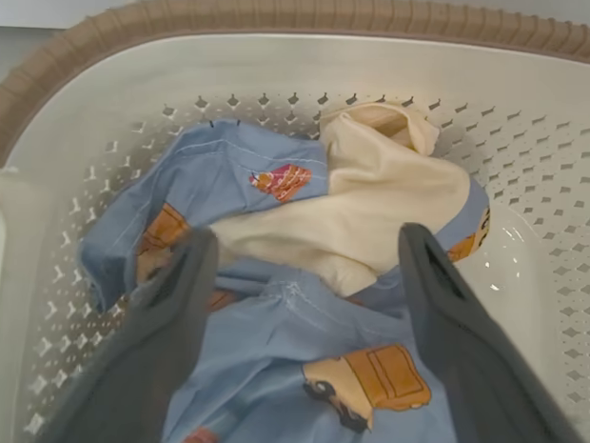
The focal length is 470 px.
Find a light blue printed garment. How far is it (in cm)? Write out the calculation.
Position in the image: (231, 170)
Edges: (79, 254), (299, 139)
Apparent span = sqrt((299 - 79)**2 + (254 - 139)**2) = 248 px
True span ~ 9.2 cm
Depth = focal length * true span / apparent span = 470 * 9.2 / 248 = 17.4 cm
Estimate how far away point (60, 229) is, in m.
0.164
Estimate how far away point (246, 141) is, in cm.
17.4
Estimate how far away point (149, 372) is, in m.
0.069
